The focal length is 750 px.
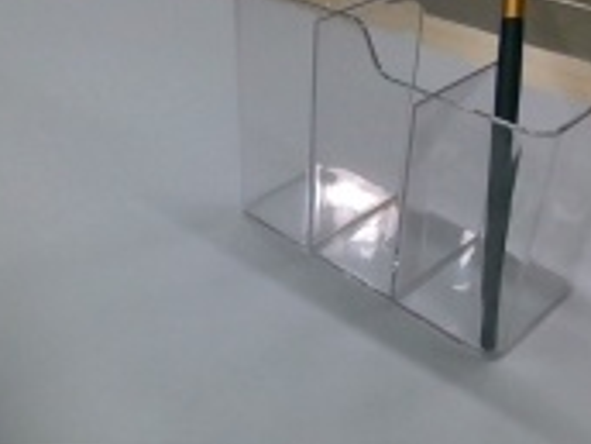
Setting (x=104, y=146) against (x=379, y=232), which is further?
(x=104, y=146)

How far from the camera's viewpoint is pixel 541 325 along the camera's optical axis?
266 millimetres

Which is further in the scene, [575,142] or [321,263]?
[321,263]

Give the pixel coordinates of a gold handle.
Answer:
(506, 98)

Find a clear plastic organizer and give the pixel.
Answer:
(434, 132)

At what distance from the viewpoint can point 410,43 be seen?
0.936ft

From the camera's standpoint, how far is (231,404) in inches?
9.17

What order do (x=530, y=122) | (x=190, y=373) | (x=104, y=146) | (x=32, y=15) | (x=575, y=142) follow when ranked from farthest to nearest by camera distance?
(x=32, y=15), (x=104, y=146), (x=530, y=122), (x=190, y=373), (x=575, y=142)

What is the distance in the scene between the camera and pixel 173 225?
0.313 meters

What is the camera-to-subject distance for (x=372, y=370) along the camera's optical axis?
0.809 ft

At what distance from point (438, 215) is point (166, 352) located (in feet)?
0.331

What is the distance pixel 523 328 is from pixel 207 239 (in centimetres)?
12.6

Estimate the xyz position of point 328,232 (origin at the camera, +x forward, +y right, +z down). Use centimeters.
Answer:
(28.3, 1.2, 0.4)

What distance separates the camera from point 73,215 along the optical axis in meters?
0.318

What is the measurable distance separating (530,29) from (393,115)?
0.060m

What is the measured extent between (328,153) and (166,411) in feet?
0.340

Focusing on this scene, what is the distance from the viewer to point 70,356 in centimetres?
24.9

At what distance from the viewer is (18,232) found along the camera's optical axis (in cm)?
30.6

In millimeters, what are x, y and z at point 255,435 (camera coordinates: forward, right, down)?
(223, -12, 64)
